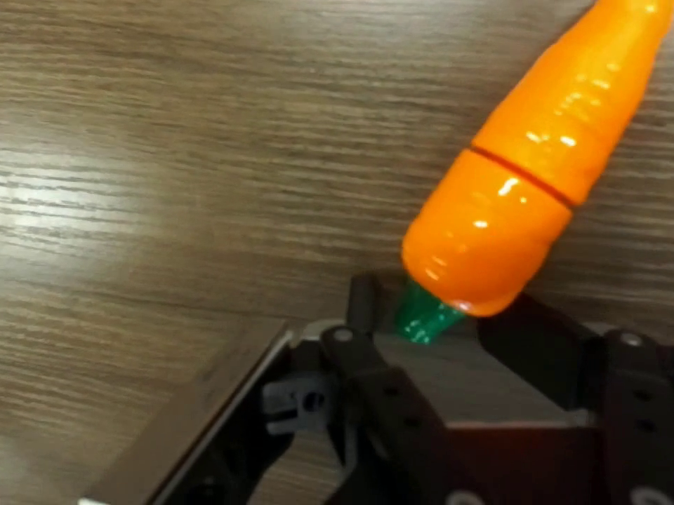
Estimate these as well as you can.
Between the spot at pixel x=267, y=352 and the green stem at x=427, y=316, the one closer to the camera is the spot at pixel x=267, y=352.
